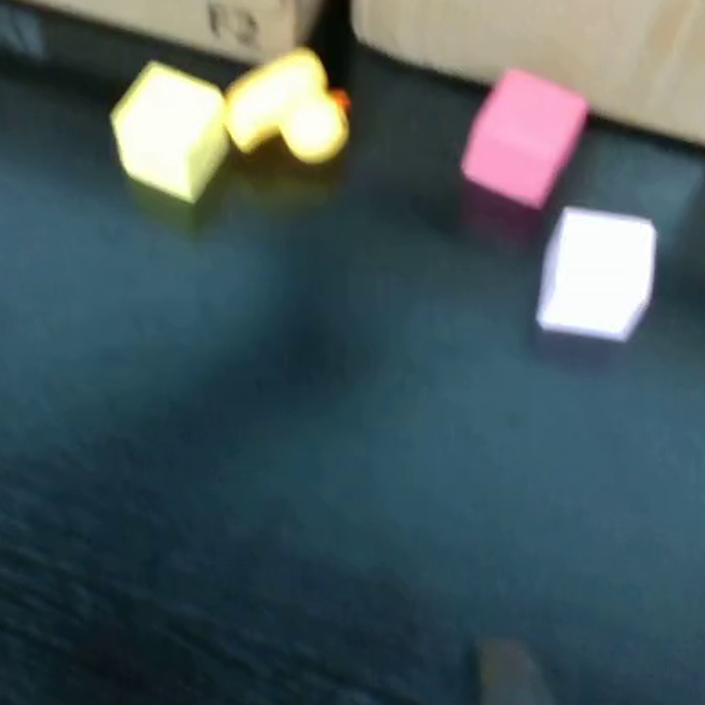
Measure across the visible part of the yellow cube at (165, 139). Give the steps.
Physical span ≈ 5.2 cm
Edges: (145, 181), (196, 77)
Apparent span = √((196 − 145)² + (181 − 77)²) = 116 px
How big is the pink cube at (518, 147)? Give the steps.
Physical span ≈ 5.3 cm
Edges: (499, 192), (548, 81)
Apparent span = √((548 − 499)² + (192 − 81)²) = 121 px
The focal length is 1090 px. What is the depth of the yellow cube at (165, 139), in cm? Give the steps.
Distance = focal length × physical span ÷ apparent span = 1090 × 5.2 ÷ 116 = 48.9 cm
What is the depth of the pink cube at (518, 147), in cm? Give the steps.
Distance = focal length × physical span ÷ apparent span = 1090 × 5.3 ÷ 121 = 47.7 cm
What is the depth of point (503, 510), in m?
0.447
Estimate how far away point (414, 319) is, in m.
0.484
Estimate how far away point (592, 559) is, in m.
0.439
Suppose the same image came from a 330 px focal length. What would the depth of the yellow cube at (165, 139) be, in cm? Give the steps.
Distance = focal length × physical span ÷ apparent span = 330 × 5.2 ÷ 116 = 14.8 cm
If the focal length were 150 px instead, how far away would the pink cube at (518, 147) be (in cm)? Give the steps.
Distance = focal length × physical span ÷ apparent span = 150 × 5.3 ÷ 121 = 6.6 cm
